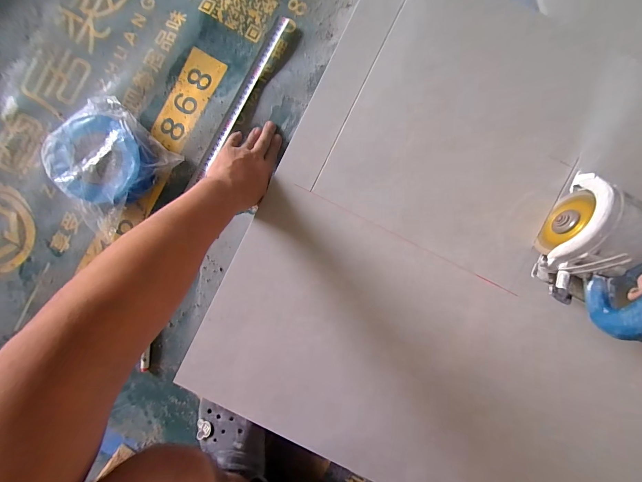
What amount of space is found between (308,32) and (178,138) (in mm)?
287

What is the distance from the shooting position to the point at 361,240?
0.424 meters

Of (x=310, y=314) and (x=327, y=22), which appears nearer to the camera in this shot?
(x=310, y=314)

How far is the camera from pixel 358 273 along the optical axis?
42.6 centimetres

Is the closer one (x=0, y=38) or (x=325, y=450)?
(x=325, y=450)

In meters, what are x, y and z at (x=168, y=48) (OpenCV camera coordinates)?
(-0.263, -0.331, 0.476)

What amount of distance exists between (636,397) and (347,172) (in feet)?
1.846

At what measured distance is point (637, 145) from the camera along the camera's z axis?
424 millimetres

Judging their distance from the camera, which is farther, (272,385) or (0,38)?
(0,38)

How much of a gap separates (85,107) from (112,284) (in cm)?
43.5

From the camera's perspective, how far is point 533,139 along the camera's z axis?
0.412 metres

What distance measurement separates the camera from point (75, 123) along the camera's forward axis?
0.436 metres

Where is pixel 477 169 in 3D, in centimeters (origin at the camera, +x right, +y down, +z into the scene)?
(23.4, -10.7, 41.2)

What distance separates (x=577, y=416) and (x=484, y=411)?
15.8 centimetres

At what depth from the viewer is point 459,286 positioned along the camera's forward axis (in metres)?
0.418

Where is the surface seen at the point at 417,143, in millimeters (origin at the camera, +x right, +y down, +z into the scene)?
(144, -145, 411)

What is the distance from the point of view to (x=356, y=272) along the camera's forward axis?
42.6 cm

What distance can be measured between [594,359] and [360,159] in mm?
475

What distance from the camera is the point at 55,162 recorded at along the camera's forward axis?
44.1 centimetres

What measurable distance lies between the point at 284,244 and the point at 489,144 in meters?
0.341

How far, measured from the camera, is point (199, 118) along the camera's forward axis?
480 millimetres
